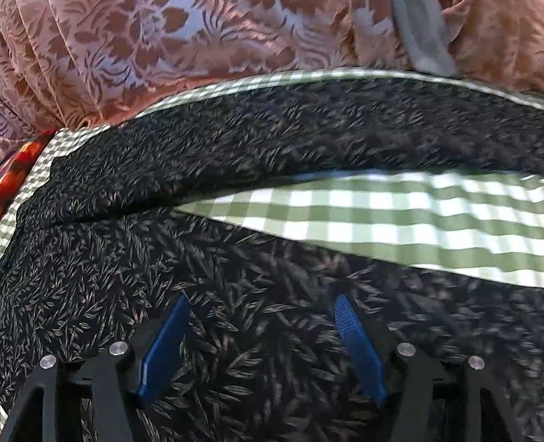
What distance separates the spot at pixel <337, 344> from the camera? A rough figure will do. 5 in
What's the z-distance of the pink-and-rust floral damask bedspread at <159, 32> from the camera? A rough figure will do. 13 in
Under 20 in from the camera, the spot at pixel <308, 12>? Yes
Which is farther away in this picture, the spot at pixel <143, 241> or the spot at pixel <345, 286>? The spot at pixel <143, 241>
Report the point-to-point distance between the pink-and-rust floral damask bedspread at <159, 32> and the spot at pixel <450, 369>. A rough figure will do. 20 in
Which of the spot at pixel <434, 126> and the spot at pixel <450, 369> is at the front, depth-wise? The spot at pixel <450, 369>
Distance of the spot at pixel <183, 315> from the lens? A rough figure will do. 4 in
